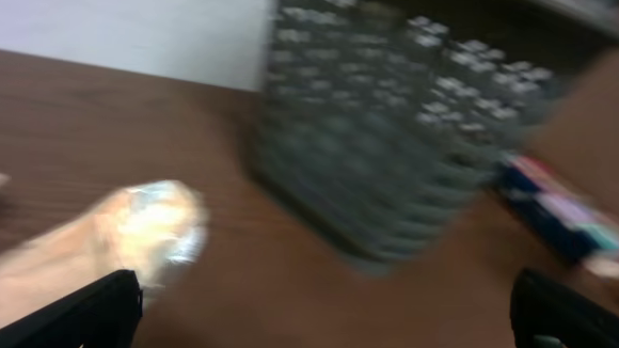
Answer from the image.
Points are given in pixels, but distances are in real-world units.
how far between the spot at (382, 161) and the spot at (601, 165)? I get 85.3 cm.
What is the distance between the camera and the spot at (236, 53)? 58.2 cm, roughly.
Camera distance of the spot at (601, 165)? Roughly 84.2 cm.
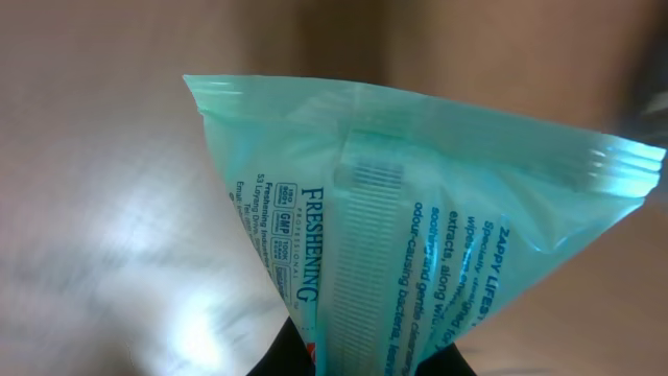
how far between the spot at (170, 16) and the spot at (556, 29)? I get 25.0 cm.
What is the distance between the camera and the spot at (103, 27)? 16.2 cm, roughly.
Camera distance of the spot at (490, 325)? Roughly 28.3 cm.
